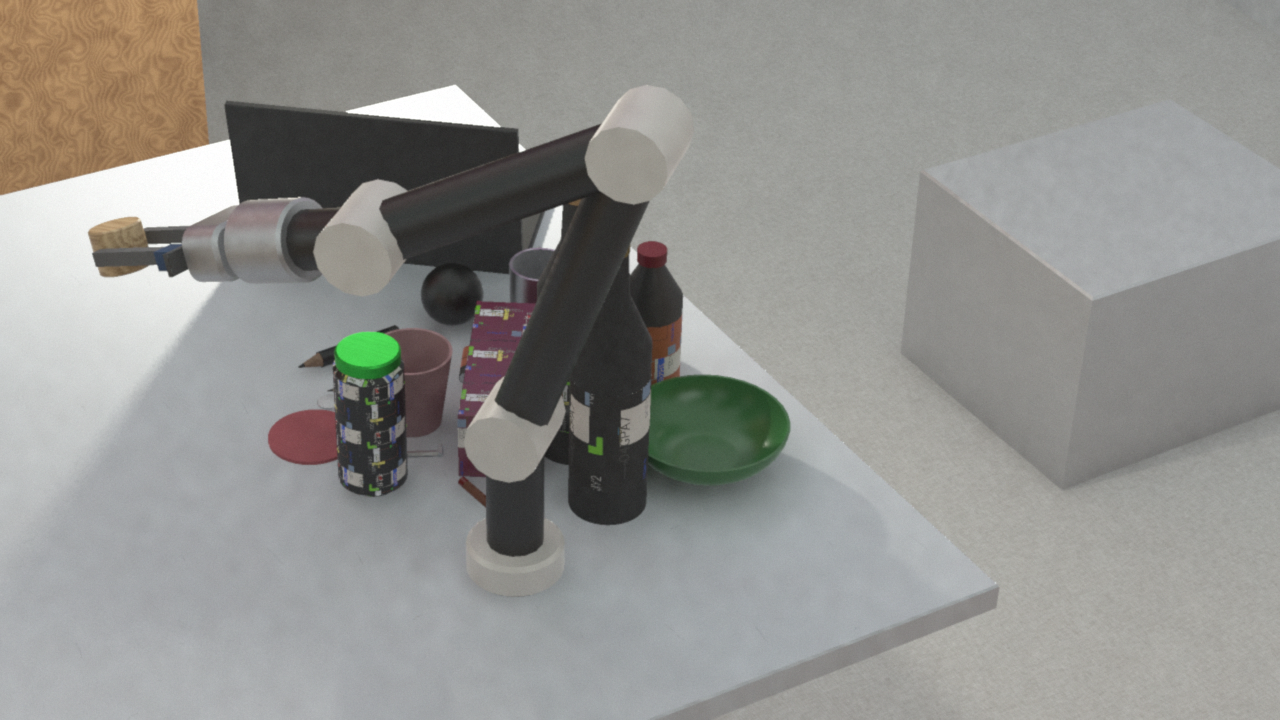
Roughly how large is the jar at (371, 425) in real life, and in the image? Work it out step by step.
Physical size ≈ 16.3 cm
Edges: (366, 332), (375, 496)
Size in pixels = √((375 − 366)² + (496 − 332)²) = 164 px
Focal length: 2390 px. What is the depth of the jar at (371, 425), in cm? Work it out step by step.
Depth = focal length × physical size ÷ size in pixels = 2390 × 16.3 ÷ 164 = 237.5 cm
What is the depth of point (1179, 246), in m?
3.746
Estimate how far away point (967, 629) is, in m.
3.538
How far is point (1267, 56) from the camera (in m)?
5.109
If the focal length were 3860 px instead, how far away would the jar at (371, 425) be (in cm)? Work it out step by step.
Depth = focal length × physical size ÷ size in pixels = 3860 × 16.3 ÷ 164 = 383.6 cm
